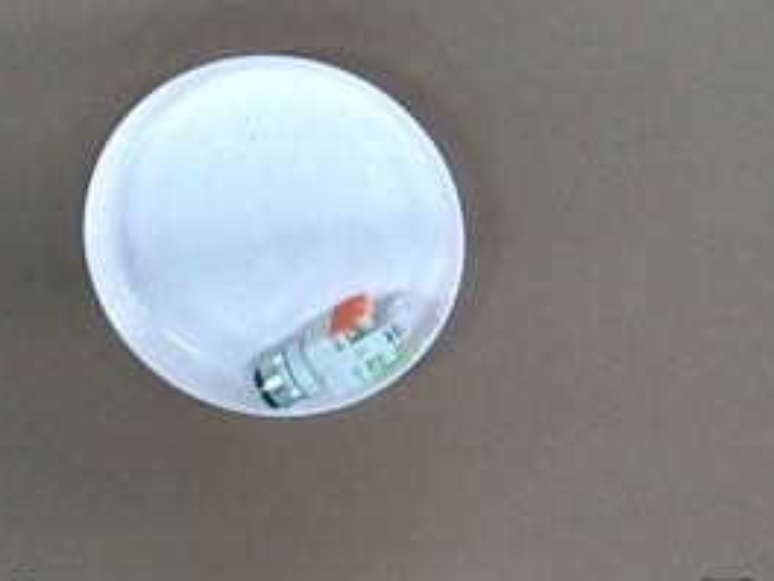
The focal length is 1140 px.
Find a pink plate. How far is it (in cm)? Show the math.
Pixel: (244, 203)
Edge pixels: (83, 237), (464, 237)
Apparent size = 464 - 83 = 381 px
Actual size: about 18.6 cm
Distance from the camera = focal length * actual size / apparent size = 1140 * 18.6 / 381 = 55.7 cm
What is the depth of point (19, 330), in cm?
58.2
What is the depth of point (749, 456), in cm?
60.1
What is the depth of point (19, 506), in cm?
61.1
